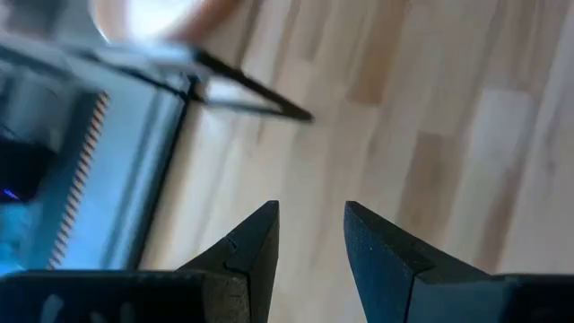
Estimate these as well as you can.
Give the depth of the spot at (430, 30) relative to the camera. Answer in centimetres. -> 29.5 centimetres
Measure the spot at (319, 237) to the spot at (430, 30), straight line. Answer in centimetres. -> 24.4 centimetres
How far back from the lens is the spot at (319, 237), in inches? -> 12.3 inches
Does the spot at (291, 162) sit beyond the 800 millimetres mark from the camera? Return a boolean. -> false
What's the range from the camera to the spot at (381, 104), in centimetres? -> 30.6 centimetres
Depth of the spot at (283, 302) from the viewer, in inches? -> 12.5 inches
